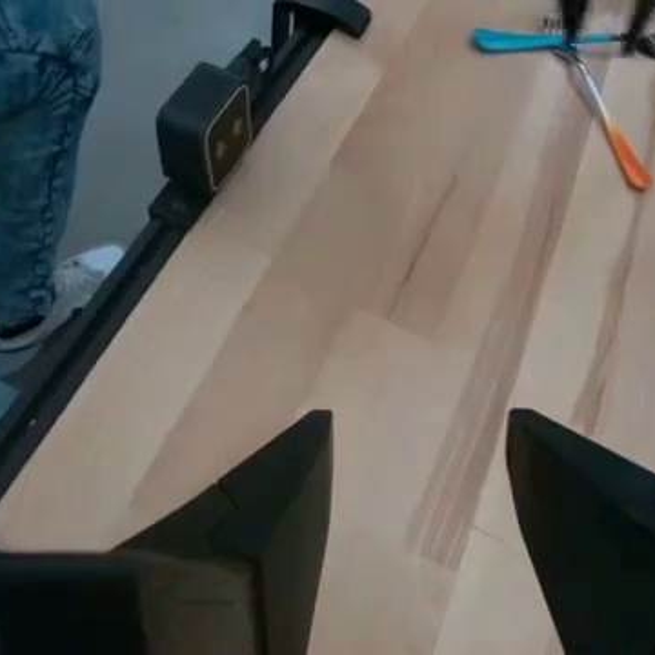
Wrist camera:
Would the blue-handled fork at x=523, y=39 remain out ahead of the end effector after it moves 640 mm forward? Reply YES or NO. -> NO
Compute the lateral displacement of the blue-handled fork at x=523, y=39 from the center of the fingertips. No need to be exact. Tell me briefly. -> 103 mm to the right, more or less.
